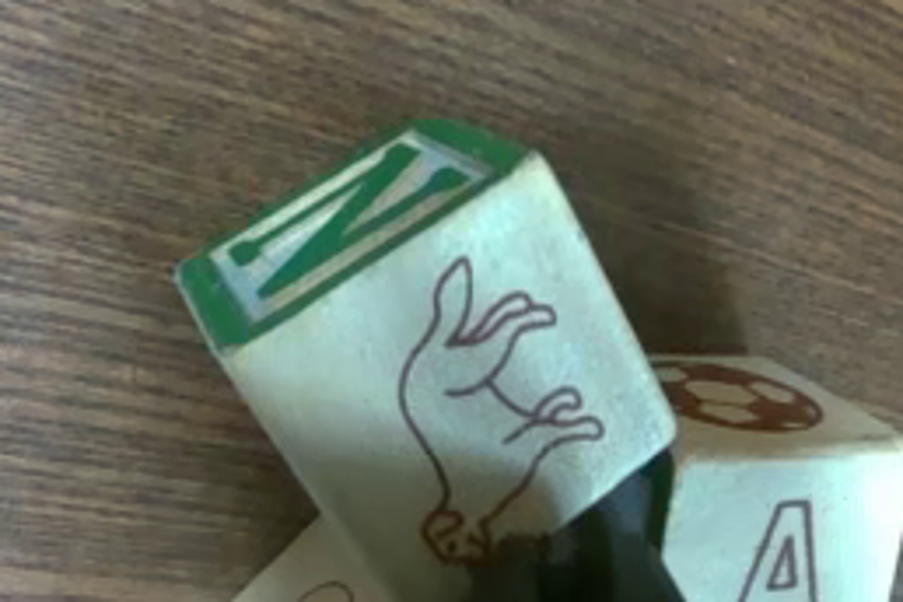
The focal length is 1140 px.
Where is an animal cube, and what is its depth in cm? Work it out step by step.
Location: (411, 316)
Opposite edges: (289, 457), (597, 263)
Size in the image = √((597 − 289)² + (457 − 263)²) = 364 px
Actual size ≈ 2.8 cm
Distance = focal length × actual size / size in the image = 1140 × 2.8 / 364 = 8.8 cm
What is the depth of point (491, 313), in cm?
9.0
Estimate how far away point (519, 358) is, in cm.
9.2
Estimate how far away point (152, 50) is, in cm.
10.4
